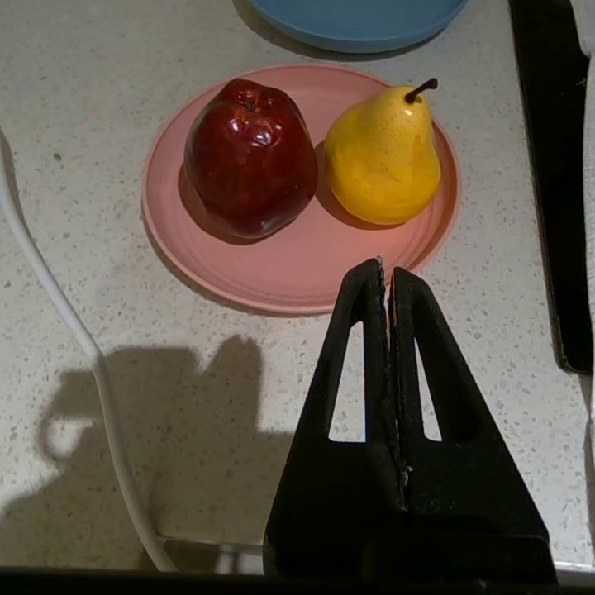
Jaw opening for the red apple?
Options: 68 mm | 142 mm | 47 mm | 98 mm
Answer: 68 mm
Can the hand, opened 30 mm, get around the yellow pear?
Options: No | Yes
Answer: No
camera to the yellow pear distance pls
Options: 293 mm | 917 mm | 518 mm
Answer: 293 mm
